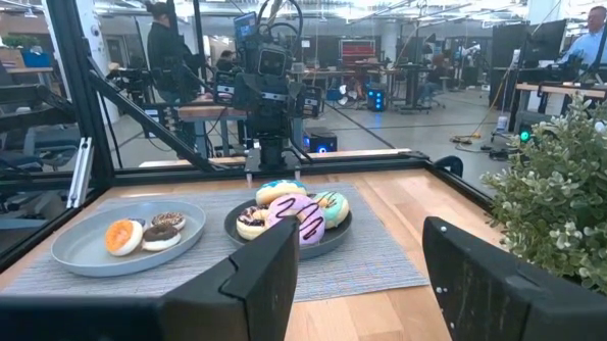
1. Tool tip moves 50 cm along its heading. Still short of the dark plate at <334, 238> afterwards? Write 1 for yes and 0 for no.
0
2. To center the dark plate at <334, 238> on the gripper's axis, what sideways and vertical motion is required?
You'd go 0.0 cm to the left and 19.2 cm down.
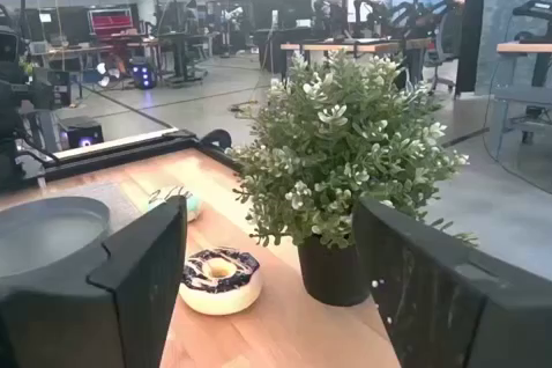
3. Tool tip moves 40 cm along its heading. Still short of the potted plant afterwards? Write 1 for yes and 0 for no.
0
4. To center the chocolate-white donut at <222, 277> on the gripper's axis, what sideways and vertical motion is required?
You'd go 1.9 cm to the left and 17.7 cm down.
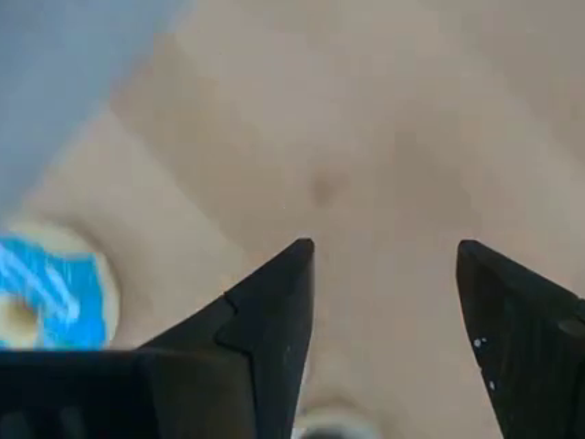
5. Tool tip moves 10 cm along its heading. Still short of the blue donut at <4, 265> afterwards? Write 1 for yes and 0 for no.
0
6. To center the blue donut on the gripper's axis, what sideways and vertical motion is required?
You'd go 17.1 cm to the left and 4.9 cm down.
